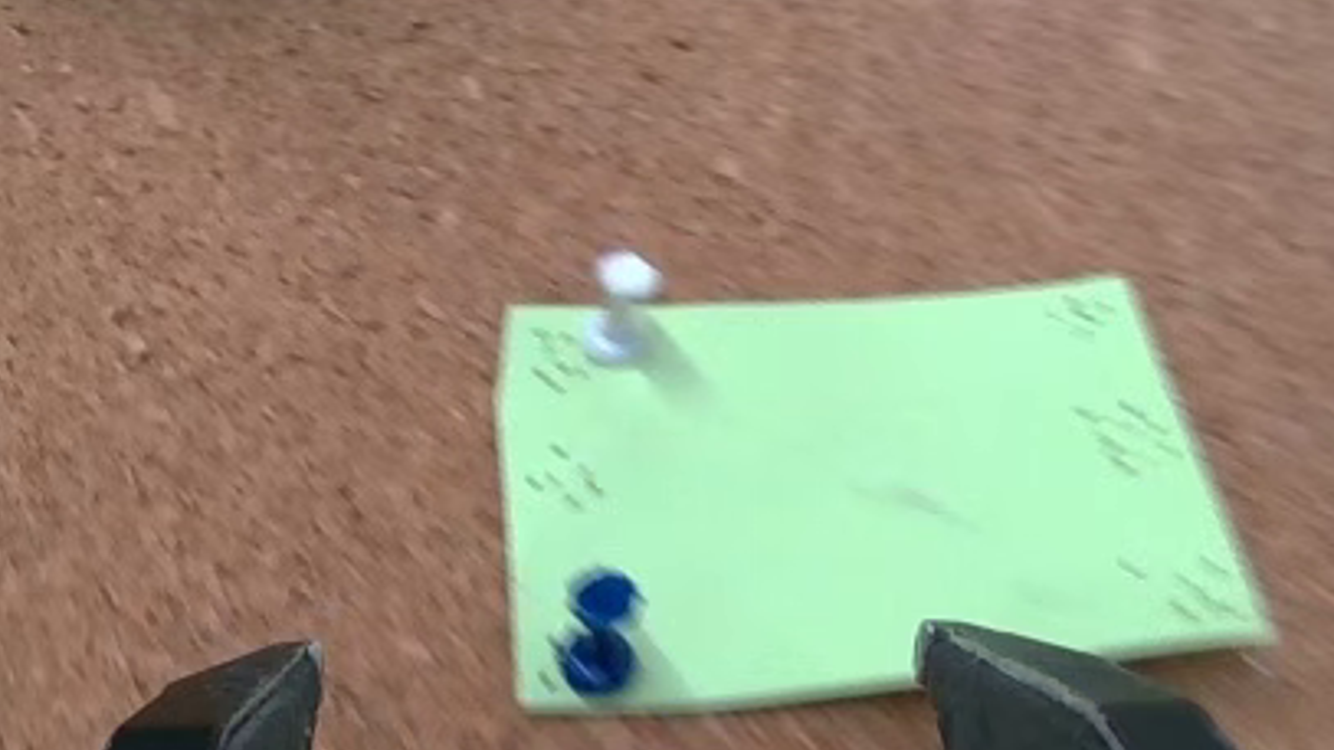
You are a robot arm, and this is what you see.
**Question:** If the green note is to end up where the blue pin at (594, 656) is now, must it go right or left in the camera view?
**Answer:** left

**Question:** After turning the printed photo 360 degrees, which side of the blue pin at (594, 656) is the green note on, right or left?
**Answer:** right

